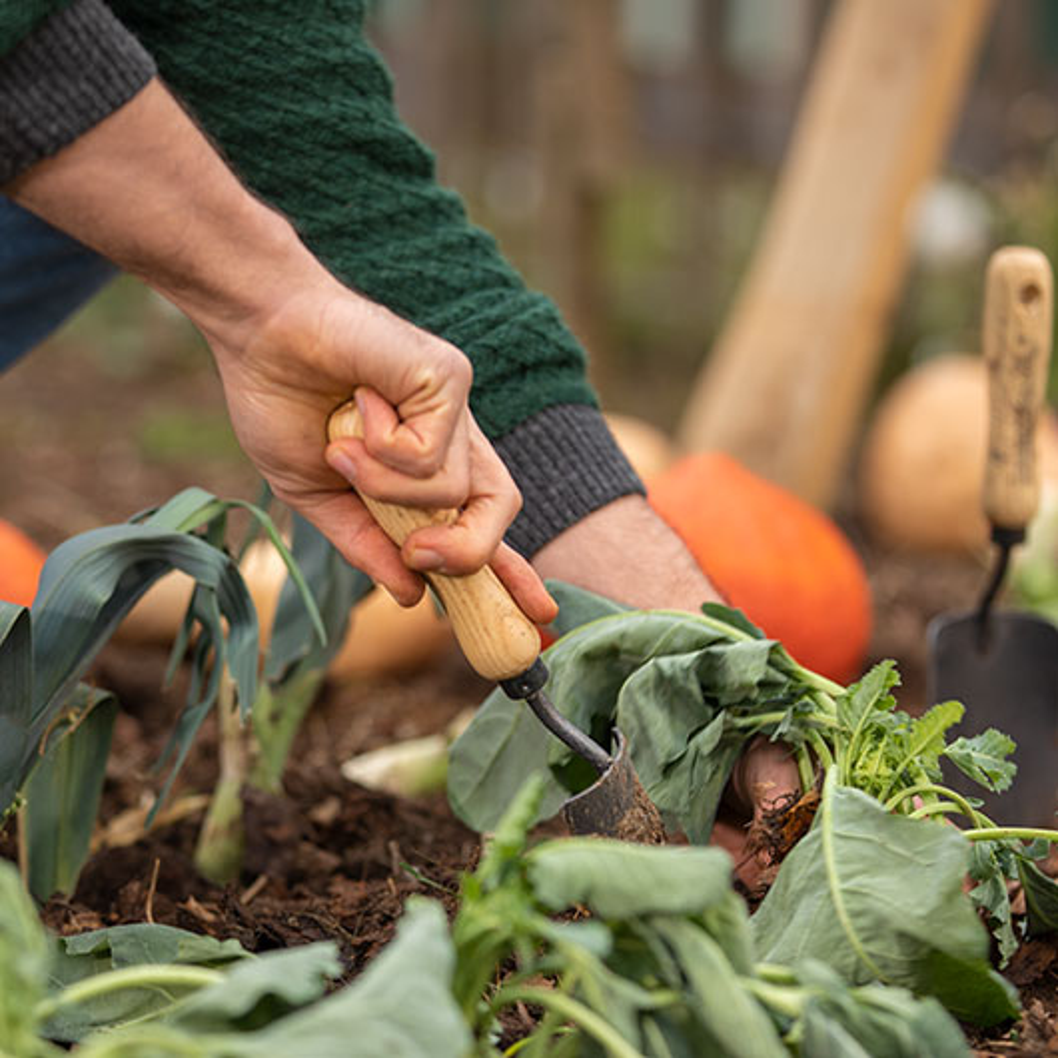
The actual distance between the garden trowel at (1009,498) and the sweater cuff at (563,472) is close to 26.6 centimetres.
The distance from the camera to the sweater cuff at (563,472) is 88.8 centimetres.
